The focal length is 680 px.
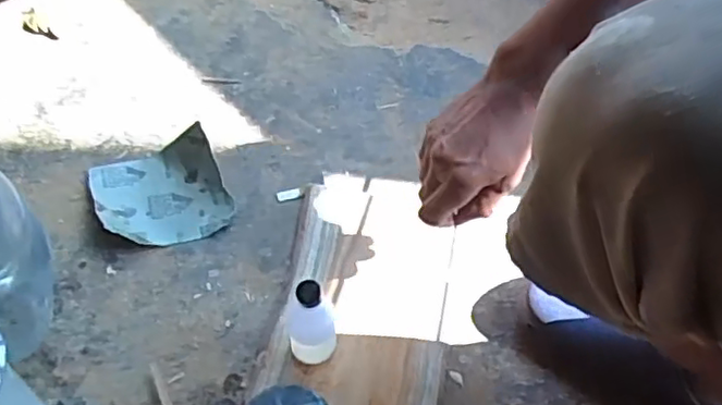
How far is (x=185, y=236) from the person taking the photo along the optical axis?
0.717 metres

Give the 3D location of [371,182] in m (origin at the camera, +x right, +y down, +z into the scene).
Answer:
(0.013, -0.022, 0.751)

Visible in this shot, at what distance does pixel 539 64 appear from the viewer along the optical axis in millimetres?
508

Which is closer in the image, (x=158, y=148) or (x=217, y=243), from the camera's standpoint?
(x=217, y=243)

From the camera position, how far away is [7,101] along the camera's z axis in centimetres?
82.5

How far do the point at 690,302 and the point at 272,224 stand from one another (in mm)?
525

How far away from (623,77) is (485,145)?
27.8 cm

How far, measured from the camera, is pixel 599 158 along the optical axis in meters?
0.247

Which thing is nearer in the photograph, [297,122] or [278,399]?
[278,399]

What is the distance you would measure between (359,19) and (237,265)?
452 mm

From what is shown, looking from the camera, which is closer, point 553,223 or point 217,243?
point 553,223

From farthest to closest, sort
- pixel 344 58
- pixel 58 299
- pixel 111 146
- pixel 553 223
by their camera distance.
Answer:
pixel 344 58, pixel 111 146, pixel 58 299, pixel 553 223

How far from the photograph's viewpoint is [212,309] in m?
0.671

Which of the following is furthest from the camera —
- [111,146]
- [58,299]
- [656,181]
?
[111,146]

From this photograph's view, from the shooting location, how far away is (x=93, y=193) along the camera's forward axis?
2.416 feet

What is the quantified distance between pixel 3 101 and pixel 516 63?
2.013 feet

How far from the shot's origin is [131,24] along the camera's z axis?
0.888 m

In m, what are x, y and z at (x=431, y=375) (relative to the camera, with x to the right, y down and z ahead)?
(0.066, 0.160, 0.626)

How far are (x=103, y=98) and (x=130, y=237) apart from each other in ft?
0.690

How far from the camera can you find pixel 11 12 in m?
0.905

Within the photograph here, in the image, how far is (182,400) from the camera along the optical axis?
619 millimetres

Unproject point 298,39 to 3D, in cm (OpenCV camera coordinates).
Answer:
(-7.9, -21.1, 89.4)

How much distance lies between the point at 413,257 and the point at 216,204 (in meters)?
0.217
